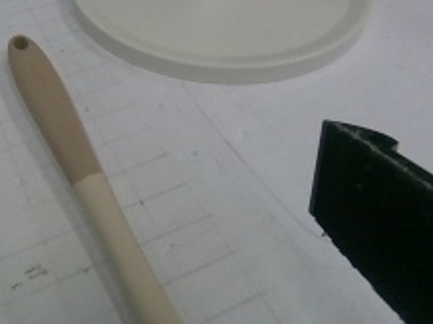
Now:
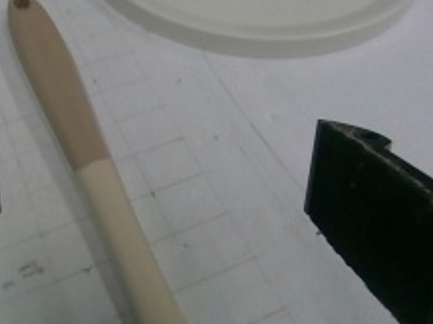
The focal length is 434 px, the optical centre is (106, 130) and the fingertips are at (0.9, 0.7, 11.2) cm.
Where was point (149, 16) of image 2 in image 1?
[133, 52]
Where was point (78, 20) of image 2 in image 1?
[70, 58]
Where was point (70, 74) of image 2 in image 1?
[65, 103]
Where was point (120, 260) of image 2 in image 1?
[117, 259]
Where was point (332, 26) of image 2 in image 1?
[292, 55]
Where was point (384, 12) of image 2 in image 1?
[336, 41]
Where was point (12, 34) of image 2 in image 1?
[13, 71]
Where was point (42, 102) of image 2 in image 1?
[41, 128]
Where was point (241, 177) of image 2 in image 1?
[218, 186]
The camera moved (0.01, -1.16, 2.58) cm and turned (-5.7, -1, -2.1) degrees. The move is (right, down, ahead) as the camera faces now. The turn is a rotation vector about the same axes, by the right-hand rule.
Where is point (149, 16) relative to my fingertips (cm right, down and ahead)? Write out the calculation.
In image 1: (133, 52)
Lens distortion: small
Without the rotation = (133, 52) rotated by (5.7, 1, 2.1) degrees = (145, 8)
Shift in y = 8 - 16 = -8 px, too small to triangulate
Depth by eye ≈ 22.9 cm
Right of the camera = (x - centre x) · depth / focal length = (149 - 106) · 22.9 / 434 = 2.3 cm
Down from the camera = (y - centre y) · depth / focal length = (16 - 130) · 22.9 / 434 = -6.0 cm
Offset = (right, down, depth) - fingertips = (2.3, -6.0, 22.9) - (0.9, 0.7, 11.2) = (1.4, -6.7, 11.7) cm
Is that point where the fingertips would close? no
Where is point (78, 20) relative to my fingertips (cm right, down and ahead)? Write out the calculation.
In image 1: (70, 58)
Lens distortion: small
Without the rotation = (70, 58) rotated by (5.7, 1, 2.1) degrees = (80, 12)
Shift in y = 12 - 20 = -8 px, too small to triangulate
Depth by eye ≈ 24.1 cm
Right of the camera = (x - centre x) · depth / focal length = (78 - 106) · 24.1 / 434 = -1.6 cm
Down from the camera = (y - centre y) · depth / focal length = (20 - 130) · 24.1 / 434 = -6.1 cm
Offset = (right, down, depth) - fingertips = (-1.6, -6.1, 24.1) - (0.9, 0.7, 11.2) = (-2.5, -6.8, 12.9) cm
Is that point where the fingertips would close? no
